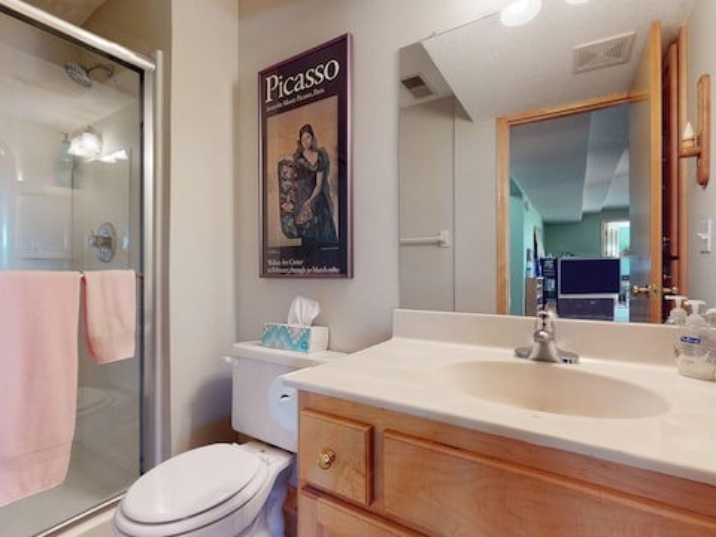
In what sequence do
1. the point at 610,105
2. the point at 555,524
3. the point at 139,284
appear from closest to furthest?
the point at 555,524 < the point at 610,105 < the point at 139,284

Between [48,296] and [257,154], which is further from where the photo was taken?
[257,154]

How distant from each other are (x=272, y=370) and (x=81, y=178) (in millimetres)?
1265

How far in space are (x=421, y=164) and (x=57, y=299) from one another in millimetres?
1220

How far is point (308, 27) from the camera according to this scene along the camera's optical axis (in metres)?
1.41

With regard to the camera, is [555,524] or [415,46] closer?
[555,524]

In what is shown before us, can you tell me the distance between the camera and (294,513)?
129 cm

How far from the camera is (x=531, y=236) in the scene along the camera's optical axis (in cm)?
105

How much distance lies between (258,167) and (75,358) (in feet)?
3.04

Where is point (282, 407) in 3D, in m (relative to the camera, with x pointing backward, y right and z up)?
(-1.23, -0.25, -0.47)

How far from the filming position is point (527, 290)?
1.04 m

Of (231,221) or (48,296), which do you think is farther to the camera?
(231,221)

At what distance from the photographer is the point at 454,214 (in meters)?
1.15

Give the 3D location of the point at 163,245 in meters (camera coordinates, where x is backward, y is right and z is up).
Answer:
(-1.42, -0.75, 0.09)

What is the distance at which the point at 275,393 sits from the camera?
1.26m

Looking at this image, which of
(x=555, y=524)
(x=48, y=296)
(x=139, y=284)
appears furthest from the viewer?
(x=139, y=284)

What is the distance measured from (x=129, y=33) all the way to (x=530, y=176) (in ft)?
5.65

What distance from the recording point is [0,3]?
3.62ft

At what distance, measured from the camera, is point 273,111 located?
148 centimetres

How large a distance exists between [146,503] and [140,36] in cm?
169

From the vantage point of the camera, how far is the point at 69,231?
1.63 meters

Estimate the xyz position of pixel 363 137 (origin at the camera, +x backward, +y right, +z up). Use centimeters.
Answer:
(-129, 2, 46)

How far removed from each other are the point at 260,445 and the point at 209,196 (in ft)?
3.25
